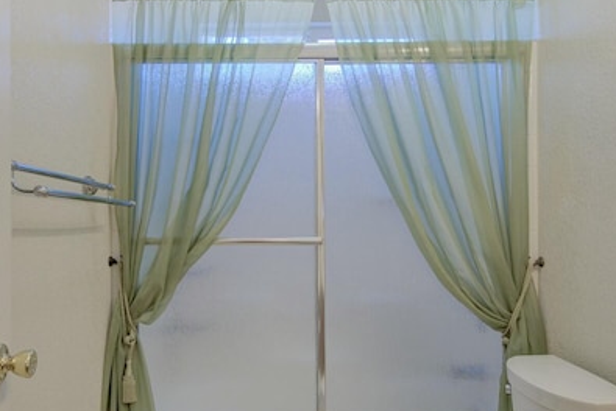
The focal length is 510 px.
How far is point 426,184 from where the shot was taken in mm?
1941

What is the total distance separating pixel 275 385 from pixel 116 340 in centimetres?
64

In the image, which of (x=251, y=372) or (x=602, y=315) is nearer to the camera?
(x=602, y=315)

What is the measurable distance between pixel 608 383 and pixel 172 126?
1.59m

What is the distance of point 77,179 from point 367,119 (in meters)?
1.08

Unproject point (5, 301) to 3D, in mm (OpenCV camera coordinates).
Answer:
(-515, 163, 816)

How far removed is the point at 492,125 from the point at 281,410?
1359 millimetres

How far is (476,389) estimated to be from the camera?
2.03m

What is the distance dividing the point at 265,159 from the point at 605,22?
1.16 metres

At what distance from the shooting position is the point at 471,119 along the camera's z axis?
1979 millimetres

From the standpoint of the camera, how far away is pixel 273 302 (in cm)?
200

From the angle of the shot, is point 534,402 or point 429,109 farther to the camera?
point 429,109

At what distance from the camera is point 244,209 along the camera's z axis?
6.58ft

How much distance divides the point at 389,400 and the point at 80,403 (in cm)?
115

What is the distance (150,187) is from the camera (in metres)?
1.85

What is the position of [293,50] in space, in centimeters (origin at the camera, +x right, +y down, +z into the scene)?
(-6, -58, 193)

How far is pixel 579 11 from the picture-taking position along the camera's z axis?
168cm

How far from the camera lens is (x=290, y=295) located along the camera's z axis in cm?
200

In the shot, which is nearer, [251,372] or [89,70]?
[89,70]

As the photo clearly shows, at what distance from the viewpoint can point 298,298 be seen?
200 centimetres

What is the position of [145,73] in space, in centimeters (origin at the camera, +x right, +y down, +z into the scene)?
(-62, -50, 189)
